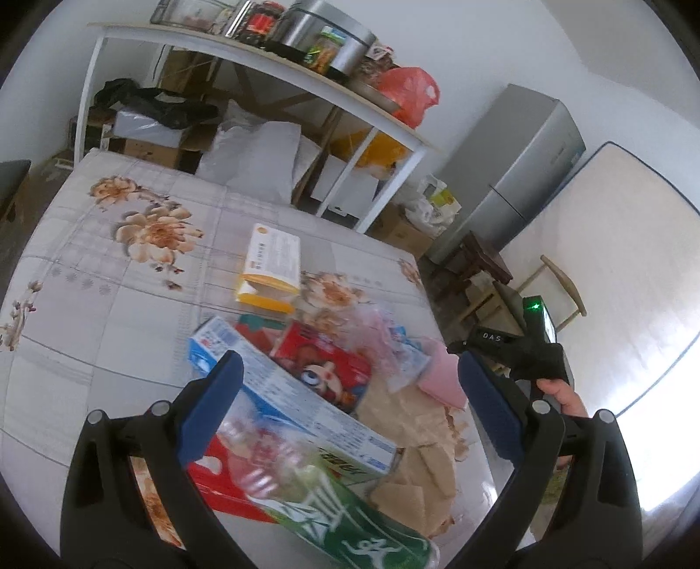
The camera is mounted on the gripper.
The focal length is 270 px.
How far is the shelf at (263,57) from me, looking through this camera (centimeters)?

About 42.4cm.

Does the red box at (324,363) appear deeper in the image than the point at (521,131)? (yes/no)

No.

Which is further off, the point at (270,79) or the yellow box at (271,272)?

The point at (270,79).

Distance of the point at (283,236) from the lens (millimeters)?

About 350mm.

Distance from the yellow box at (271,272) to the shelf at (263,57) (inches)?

About 20.3in.

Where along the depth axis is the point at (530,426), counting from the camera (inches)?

About 2.4in.

